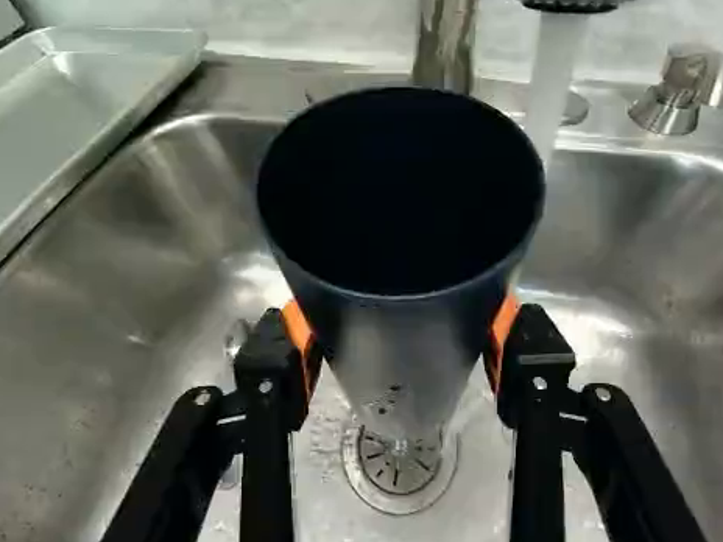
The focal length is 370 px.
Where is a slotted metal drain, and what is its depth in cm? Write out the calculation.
Location: (401, 477)
Edges: (344, 465), (450, 478)
Span in the image = sqrt((450 - 344)^2 + (478 - 465)^2) = 107 px
Real span ≈ 10.0 cm
Depth = focal length * real span / span in the image = 370 * 10.0 / 107 = 34.6 cm
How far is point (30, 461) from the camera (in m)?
0.267
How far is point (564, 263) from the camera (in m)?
0.394
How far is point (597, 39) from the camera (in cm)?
36.0
